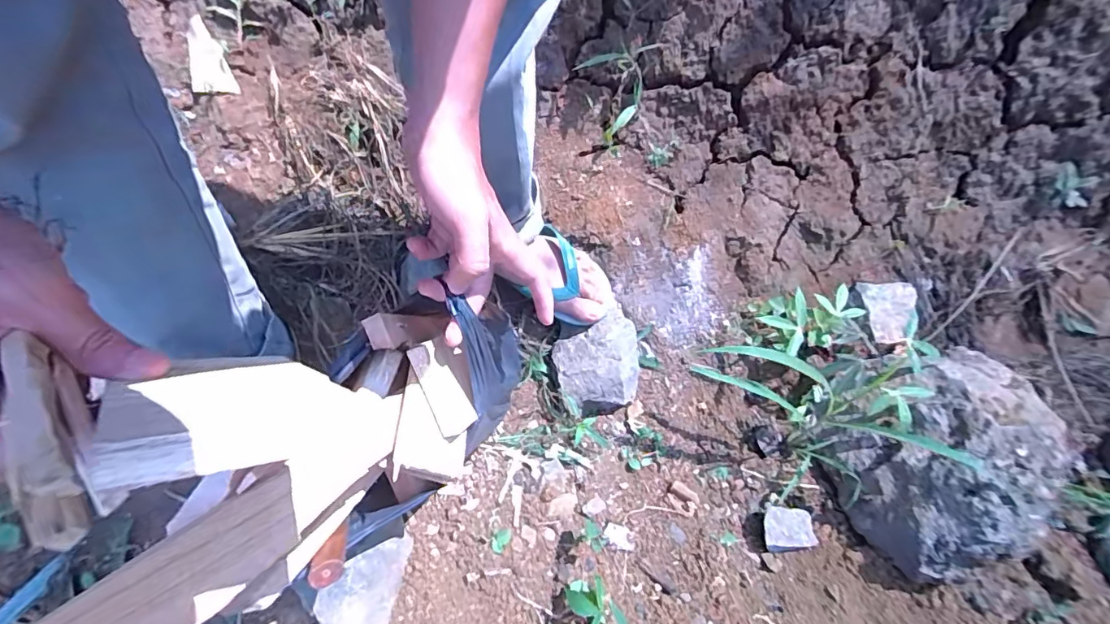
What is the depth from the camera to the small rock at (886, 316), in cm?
80.4
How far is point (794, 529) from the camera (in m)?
0.636
